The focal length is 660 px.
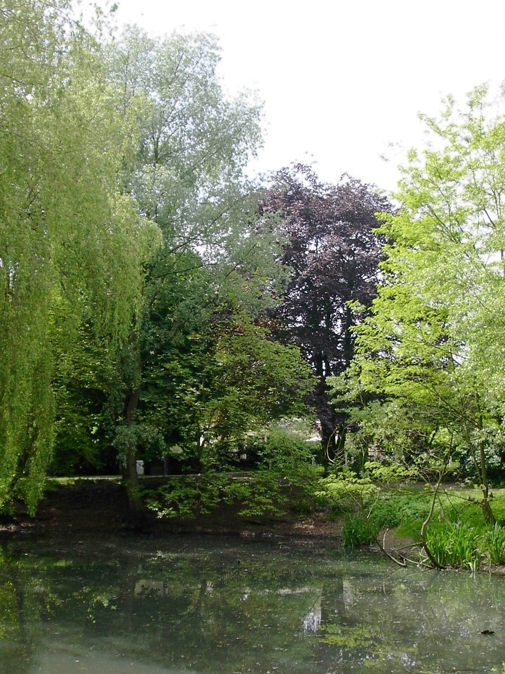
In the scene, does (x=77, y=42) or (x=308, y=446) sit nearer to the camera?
(x=77, y=42)

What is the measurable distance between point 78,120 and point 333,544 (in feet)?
38.2

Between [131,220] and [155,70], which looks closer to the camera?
[131,220]

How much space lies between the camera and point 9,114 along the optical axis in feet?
23.0

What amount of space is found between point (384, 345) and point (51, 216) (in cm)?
872

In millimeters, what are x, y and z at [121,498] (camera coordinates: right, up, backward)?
(-3711, -4577, -18781)

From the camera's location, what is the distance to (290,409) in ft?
59.6

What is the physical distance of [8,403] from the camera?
790 centimetres

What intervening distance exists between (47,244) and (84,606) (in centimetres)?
514

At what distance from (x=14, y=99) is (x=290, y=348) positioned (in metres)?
12.4

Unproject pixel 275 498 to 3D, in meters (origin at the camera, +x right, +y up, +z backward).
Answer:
(0.63, -4.45, -18.25)

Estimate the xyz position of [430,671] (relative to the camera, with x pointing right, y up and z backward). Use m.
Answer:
(1.73, -3.24, -6.43)

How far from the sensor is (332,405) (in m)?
19.8

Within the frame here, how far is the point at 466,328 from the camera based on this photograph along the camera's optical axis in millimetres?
10453

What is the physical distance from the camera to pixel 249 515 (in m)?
17.8

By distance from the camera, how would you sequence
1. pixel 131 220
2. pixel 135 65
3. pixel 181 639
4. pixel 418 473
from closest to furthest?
pixel 181 639, pixel 131 220, pixel 418 473, pixel 135 65

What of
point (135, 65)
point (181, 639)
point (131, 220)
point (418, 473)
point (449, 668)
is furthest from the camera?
point (135, 65)

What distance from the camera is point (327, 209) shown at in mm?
21297

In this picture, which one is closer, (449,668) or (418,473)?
(449,668)

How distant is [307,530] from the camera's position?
17625mm

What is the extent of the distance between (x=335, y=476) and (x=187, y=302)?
561cm

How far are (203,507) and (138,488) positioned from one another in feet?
6.01

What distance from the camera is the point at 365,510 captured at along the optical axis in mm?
15703
